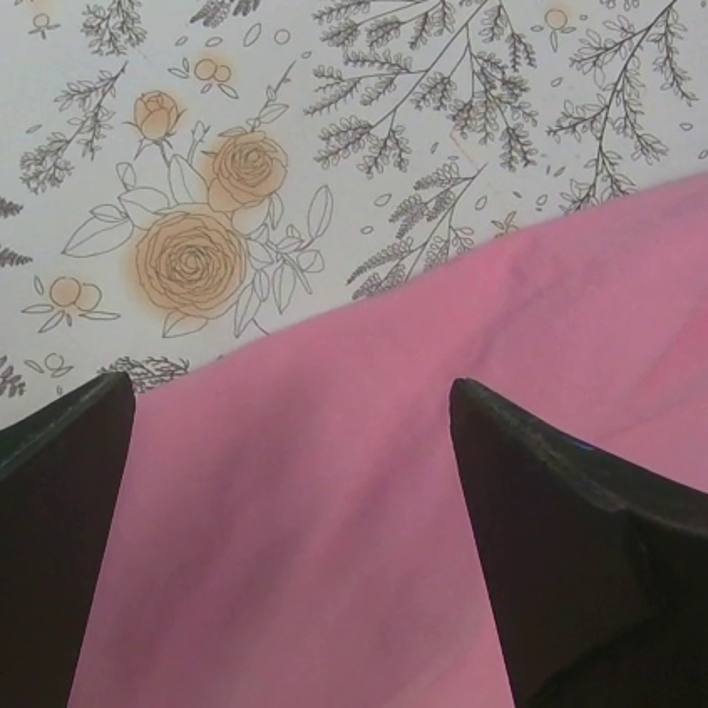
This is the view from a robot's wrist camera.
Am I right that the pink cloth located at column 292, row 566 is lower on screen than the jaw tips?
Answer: Yes.
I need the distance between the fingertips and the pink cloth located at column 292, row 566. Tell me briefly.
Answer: Looks like 0.092 m.
